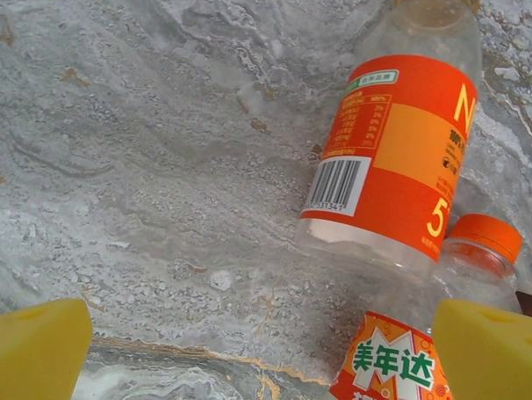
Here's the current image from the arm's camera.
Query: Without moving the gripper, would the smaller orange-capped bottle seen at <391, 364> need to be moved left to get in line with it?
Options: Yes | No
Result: Yes
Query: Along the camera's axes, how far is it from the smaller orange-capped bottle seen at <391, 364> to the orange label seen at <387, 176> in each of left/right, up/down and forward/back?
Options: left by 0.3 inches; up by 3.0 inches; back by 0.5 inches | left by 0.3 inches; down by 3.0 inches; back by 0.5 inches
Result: left by 0.3 inches; up by 3.0 inches; back by 0.5 inches
